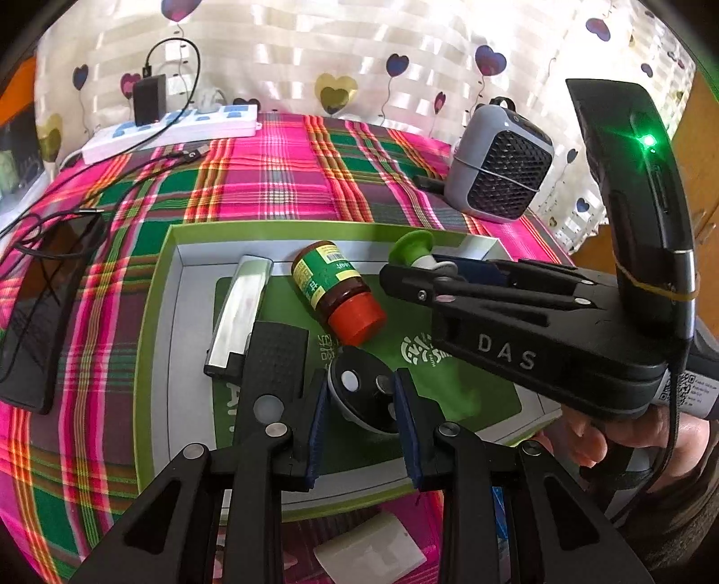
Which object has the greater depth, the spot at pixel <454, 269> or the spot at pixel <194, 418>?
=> The spot at pixel <454, 269>
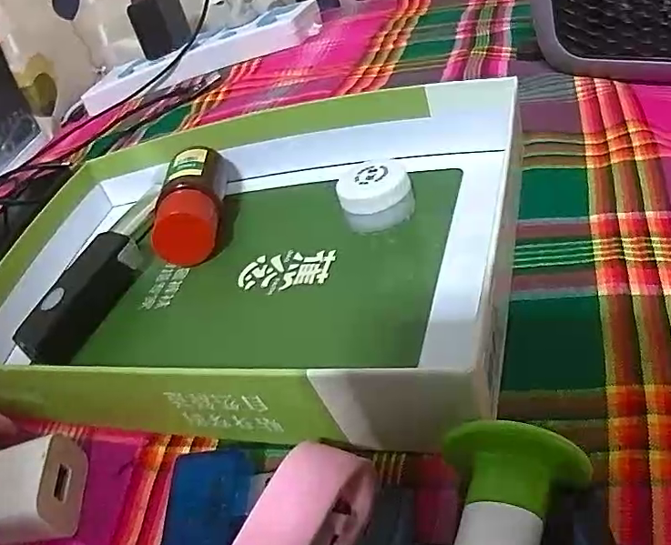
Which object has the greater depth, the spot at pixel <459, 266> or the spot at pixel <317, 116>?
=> The spot at pixel <317, 116>
